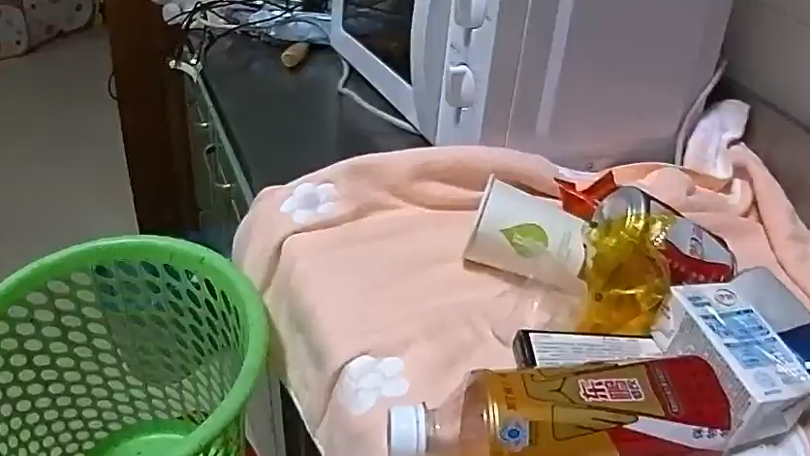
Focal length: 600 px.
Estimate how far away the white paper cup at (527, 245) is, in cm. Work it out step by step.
Physical size: about 5.9 cm
Endpoints: (519, 275), (542, 197)
Size in the image = sqrt((542 - 519)^2 + (275 - 197)^2) = 81 px
Depth = focal length * physical size / size in the image = 600 * 5.9 / 81 = 43.7 cm
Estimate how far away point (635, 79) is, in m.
0.500
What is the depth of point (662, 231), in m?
0.339
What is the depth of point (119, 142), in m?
2.191
